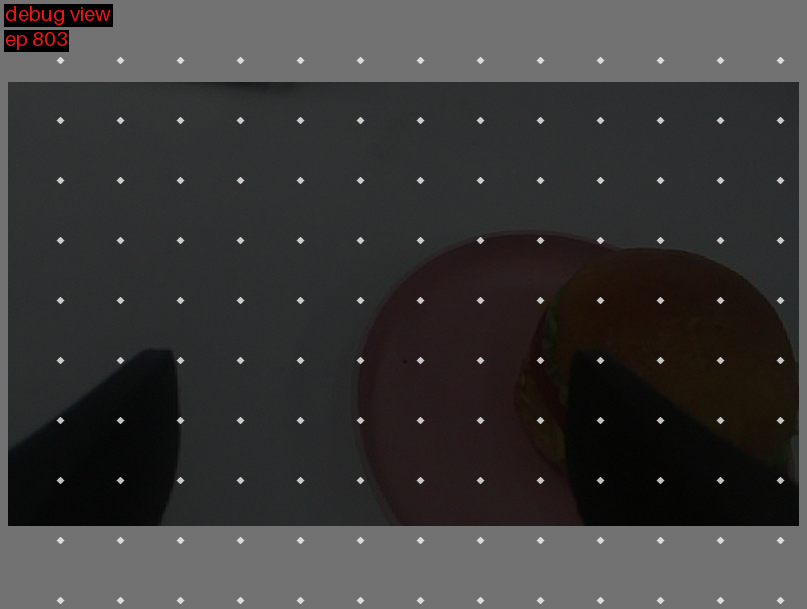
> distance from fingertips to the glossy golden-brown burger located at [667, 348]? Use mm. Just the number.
220
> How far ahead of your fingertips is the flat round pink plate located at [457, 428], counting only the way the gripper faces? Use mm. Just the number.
203
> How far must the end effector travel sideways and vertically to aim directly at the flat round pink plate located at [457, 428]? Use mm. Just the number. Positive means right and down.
+46, +162
